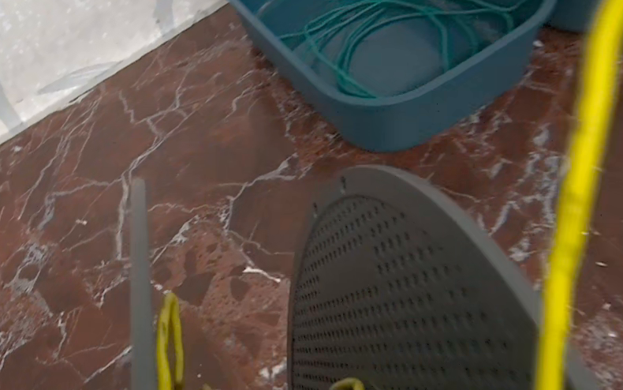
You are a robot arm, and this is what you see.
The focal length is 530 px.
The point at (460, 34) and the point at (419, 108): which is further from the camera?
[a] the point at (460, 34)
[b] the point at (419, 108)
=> [a]
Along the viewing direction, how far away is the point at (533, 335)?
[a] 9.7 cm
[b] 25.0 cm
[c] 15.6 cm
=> [a]
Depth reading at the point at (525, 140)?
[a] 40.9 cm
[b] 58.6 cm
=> [a]
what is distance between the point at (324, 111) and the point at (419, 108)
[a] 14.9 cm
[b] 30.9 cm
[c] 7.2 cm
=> [c]
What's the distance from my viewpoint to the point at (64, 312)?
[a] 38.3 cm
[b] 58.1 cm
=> [a]
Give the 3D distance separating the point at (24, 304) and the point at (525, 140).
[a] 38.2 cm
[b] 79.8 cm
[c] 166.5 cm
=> [a]
